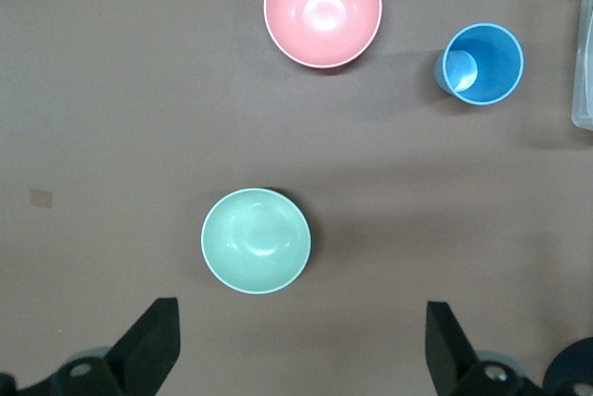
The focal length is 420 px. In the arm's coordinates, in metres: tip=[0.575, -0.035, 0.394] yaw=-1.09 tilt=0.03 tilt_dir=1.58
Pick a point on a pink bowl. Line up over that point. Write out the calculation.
Pink bowl: pixel (322, 5)
Spot straight below the gripper: (332, 171)
Error right in the picture ≈ -0.010 m
Error up in the picture ≈ 0.207 m
Picture right, in the arm's axes = (cos(yaw), sin(yaw)) = (cos(-1.09), sin(-1.09)) = (0.462, -0.887)
Picture up, in the arm's axes = (-sin(yaw), cos(yaw)) = (0.887, 0.462)
Move = error right · picture right + error up · picture up = -0.010 · (0.462, -0.887) + 0.207 · (0.887, 0.462) = (0.179, 0.105) m
Goal = tip + move = (0.575, -0.035) + (0.179, 0.105) = (0.754, 0.070) m
Distance to move = √(0.179² + 0.105²) = 0.208 m
Lined up before the move (within 0.02 m)? 0.208 ≥ 0.02, so no
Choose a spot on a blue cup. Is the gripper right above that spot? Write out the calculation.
Blue cup: pixel (480, 65)
Spot straight below the gripper: (332, 171)
Error right in the picture ≈ 0.186 m
Error up in the picture ≈ 0.133 m
Picture right, in the arm's axes = (cos(yaw), sin(yaw)) = (cos(-1.09), sin(-1.09)) = (0.462, -0.887)
Picture up, in the arm's axes = (-sin(yaw), cos(yaw)) = (0.887, 0.462)
Move = error right · picture right + error up · picture up = 0.186 · (0.462, -0.887) + 0.133 · (0.887, 0.462) = (0.204, -0.104) m
Goal = tip + move = (0.575, -0.035) + (0.204, -0.104) = (0.779, -0.139) m
Distance to move = √(0.204² + (-0.104)²) = 0.229 m
Lined up (within 0.02 m)? 0.229 ≥ 0.02, so no
